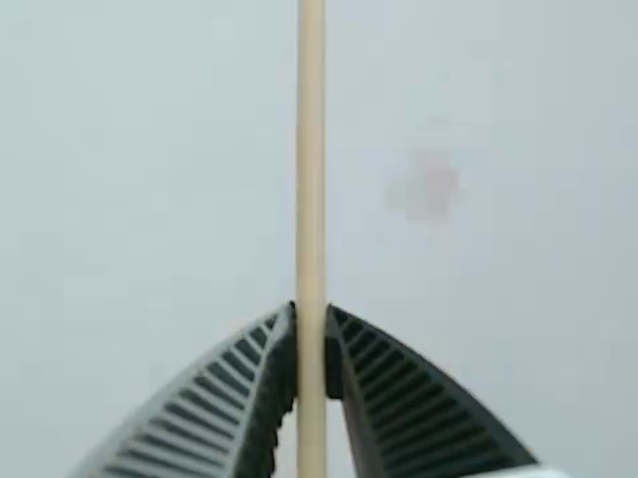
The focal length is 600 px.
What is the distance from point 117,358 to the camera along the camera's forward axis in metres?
0.461

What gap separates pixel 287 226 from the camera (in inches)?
19.06

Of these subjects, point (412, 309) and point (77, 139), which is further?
point (412, 309)

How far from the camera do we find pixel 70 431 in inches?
17.98

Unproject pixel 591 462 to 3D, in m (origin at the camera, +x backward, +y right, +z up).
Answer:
(-0.569, 0.258, -0.212)

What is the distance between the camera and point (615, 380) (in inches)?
22.21

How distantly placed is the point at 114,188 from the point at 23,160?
0.061 meters

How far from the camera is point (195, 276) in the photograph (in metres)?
0.471

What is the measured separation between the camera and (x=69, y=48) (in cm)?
43.7

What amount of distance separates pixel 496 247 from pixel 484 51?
168 mm

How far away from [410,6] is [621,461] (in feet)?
1.537

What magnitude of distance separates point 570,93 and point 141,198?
1.208 feet

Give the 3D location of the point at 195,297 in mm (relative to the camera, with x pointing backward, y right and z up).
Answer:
(-472, -94, -45)

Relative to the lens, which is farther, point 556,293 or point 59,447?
point 556,293

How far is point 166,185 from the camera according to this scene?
0.460 meters

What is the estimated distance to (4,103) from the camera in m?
0.429

